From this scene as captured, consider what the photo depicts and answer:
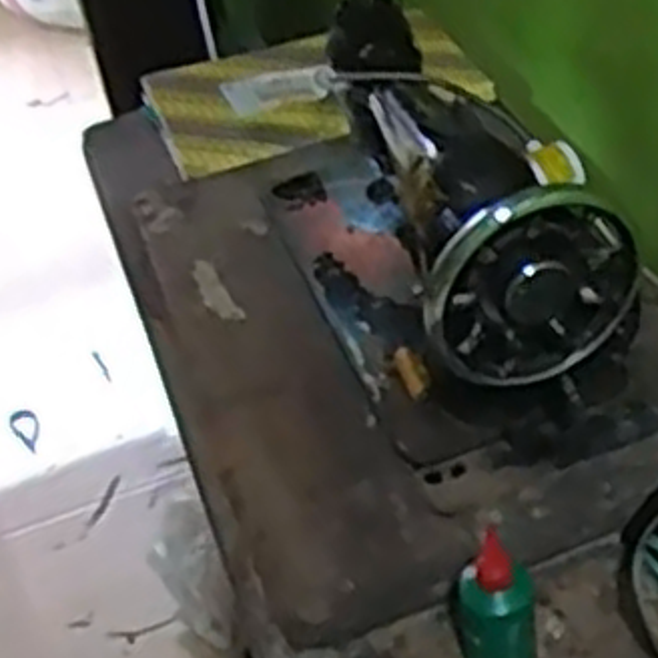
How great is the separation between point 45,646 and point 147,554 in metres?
0.173

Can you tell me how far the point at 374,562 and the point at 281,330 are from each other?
24.3 cm

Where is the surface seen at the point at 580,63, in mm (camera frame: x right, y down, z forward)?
(224, -236, 1119)

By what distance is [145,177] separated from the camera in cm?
117.9

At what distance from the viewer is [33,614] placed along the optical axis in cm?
181.1

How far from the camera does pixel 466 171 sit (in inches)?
31.19

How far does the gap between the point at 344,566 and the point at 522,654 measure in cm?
12.8

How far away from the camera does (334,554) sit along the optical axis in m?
0.826

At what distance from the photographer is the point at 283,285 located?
3.440 feet

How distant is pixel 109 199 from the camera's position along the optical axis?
1.171 m

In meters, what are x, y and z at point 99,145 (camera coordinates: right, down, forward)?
(-0.220, -0.178, 1.264)

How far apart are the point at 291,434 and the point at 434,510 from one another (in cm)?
12.6

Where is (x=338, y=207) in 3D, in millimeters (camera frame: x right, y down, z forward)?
(9, -106, 1119)

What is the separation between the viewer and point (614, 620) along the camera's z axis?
0.782 meters

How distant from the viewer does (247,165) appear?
3.886 feet

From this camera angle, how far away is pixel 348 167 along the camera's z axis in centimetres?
114.6
